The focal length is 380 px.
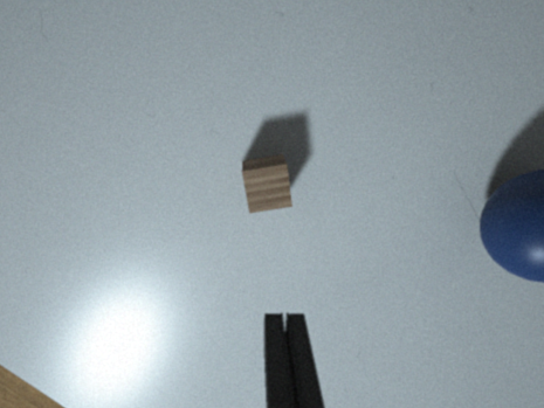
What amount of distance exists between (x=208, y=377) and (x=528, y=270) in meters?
0.236

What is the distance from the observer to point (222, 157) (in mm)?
240

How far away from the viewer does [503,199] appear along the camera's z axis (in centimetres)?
22.5

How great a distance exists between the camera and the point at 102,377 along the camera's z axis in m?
0.294

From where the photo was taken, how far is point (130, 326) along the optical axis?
0.279m

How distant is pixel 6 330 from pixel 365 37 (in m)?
0.320

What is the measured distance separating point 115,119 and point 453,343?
0.296 meters

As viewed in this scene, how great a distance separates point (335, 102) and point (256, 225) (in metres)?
0.092

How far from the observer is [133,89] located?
223 millimetres

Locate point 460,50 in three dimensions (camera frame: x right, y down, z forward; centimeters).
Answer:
(10.6, -8.6, 22.8)

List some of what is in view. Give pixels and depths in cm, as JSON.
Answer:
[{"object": "cube", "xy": [267, 184], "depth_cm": 22.0}]

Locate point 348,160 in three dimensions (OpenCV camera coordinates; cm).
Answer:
(4.8, -2.7, 24.5)

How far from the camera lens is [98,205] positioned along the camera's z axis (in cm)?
24.5

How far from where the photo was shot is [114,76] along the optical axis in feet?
0.721

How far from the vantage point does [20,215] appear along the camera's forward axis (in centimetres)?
24.4
